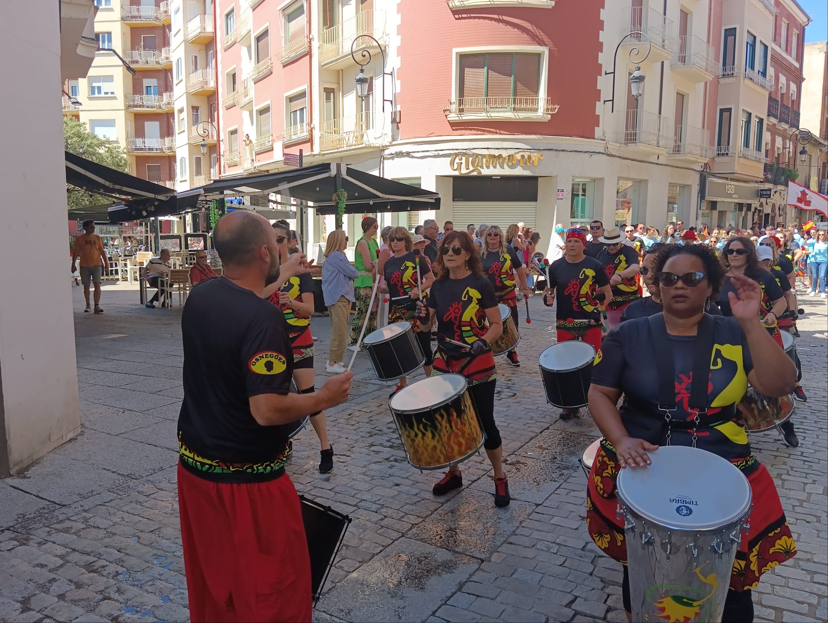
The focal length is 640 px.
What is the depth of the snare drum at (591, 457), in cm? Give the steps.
Edge pixels: (600, 437), (585, 475)
Actual size ≈ 21.1 cm
Apparent size = √((600 - 585)² + (475 - 437)²) = 41 px
Depth = focal length · actual size / apparent size = 640 · 21.1 / 41 = 329.4 cm
